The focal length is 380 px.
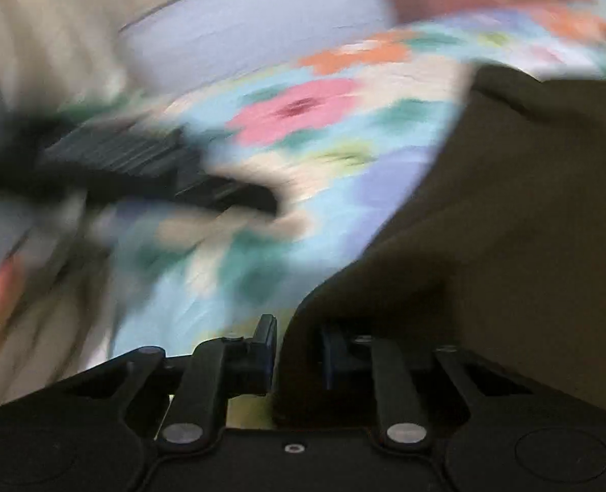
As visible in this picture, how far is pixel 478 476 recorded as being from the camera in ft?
0.146

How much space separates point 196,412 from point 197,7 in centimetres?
102.4

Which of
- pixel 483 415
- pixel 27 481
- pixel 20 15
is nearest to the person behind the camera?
pixel 27 481

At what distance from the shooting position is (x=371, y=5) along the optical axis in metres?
0.802

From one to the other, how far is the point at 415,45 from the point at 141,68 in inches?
29.77

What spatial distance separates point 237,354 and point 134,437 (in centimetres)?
4.6

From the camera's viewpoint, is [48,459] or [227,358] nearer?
[48,459]

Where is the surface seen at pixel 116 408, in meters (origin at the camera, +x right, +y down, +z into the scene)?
(-0.033, 0.029, 0.059)

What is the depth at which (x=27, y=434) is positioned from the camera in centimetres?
4.7

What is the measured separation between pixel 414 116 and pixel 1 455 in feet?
1.299

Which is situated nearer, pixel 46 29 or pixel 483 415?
pixel 483 415

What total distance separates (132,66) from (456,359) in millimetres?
1092

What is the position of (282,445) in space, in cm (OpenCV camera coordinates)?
(-0.3, 3.2, 5.6)

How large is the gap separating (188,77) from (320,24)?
37.8 cm

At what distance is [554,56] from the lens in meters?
0.362

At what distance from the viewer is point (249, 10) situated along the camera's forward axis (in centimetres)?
83.1

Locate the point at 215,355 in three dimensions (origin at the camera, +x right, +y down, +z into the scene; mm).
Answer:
(-20, 25, 85)

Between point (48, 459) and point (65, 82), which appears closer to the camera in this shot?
point (48, 459)

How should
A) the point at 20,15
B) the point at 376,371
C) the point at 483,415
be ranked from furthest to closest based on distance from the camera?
the point at 20,15, the point at 376,371, the point at 483,415

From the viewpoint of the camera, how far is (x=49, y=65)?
26.16 inches

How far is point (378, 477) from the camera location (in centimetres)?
4.8

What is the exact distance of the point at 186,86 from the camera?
951 millimetres

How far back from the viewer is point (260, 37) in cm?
87.3
